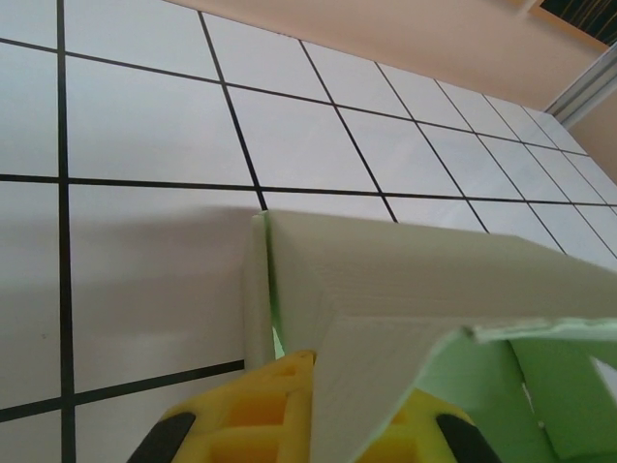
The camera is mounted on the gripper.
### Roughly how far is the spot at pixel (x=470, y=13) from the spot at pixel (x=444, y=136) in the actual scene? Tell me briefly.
It comes to 18.3cm.

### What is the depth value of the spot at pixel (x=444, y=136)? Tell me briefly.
Depth: 39.7cm.

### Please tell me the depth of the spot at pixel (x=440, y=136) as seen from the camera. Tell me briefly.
Looks like 39.2cm.

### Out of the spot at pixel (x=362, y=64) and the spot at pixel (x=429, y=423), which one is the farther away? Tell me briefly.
The spot at pixel (x=362, y=64) is the farther one.

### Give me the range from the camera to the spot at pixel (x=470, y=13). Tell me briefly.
Roughly 45.8cm from the viewpoint.

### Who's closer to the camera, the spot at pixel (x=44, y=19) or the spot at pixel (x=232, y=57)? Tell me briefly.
The nearer one is the spot at pixel (x=44, y=19).

